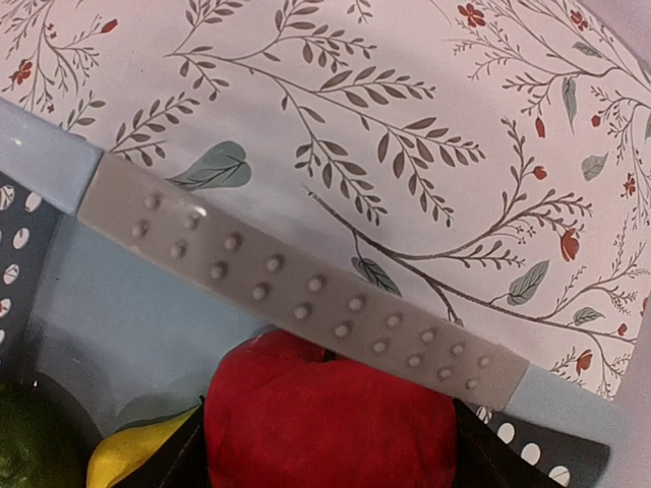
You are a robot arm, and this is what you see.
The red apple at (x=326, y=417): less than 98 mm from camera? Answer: Yes.
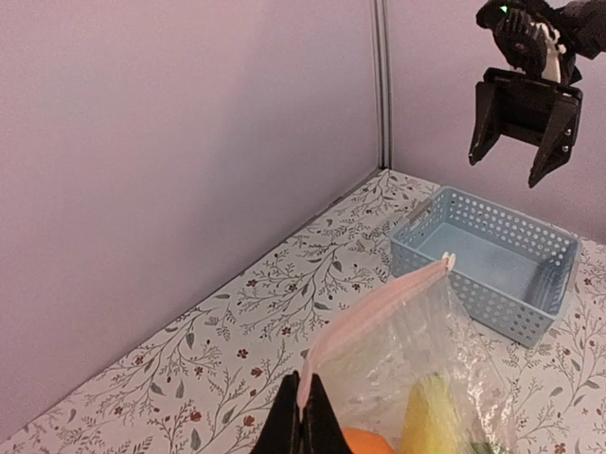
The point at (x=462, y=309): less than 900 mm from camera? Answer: Yes.
